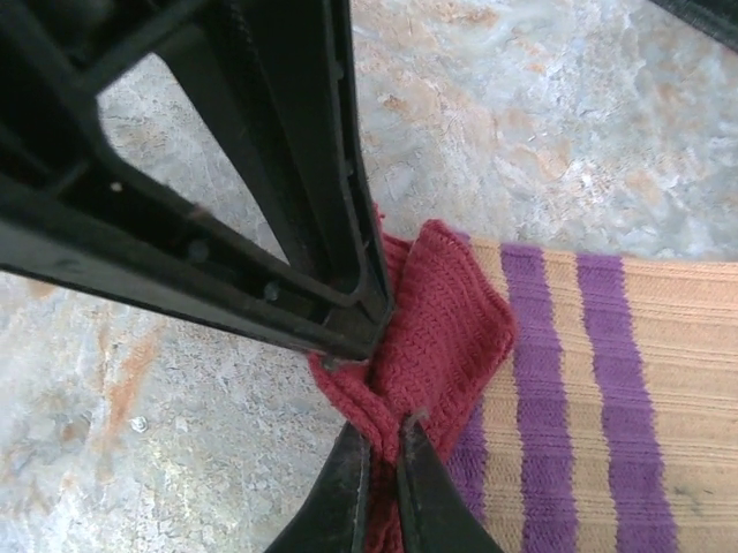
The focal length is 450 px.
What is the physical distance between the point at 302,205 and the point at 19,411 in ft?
0.31

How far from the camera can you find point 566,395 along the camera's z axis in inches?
4.68

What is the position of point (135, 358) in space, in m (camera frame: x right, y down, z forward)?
(-0.063, 0.022, 0.119)

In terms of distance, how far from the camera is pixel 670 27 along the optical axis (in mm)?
187

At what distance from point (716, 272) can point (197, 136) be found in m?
0.17

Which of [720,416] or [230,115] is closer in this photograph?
[230,115]

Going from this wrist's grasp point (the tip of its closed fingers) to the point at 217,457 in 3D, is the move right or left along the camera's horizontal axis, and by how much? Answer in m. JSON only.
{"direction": "left", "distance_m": 0.040}

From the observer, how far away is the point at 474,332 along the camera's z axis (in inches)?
4.07

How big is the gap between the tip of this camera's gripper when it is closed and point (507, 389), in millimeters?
41

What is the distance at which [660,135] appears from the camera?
0.527 feet

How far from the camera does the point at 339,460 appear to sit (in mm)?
72

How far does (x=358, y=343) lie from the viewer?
7.9 centimetres

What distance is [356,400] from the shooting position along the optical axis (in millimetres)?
84

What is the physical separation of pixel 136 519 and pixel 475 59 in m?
0.18

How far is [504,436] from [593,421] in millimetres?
26

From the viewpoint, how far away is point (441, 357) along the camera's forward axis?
96mm

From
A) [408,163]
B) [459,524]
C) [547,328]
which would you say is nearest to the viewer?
[459,524]

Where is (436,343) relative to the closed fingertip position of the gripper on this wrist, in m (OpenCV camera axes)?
(0.011, -0.021, 0.001)

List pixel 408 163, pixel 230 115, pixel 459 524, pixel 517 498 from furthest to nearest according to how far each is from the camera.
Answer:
pixel 408 163 > pixel 517 498 > pixel 230 115 > pixel 459 524

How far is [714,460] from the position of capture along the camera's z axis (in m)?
0.11

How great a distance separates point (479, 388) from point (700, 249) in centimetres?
9.4

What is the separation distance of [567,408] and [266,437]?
0.256ft

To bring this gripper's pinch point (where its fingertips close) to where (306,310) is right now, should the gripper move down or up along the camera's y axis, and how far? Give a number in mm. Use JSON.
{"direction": "up", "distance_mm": 30}

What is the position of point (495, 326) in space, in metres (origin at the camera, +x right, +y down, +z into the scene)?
(0.029, 0.012, 0.106)

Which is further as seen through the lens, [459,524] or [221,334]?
[221,334]

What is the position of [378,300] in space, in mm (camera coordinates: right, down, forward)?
(1, 4, 83)
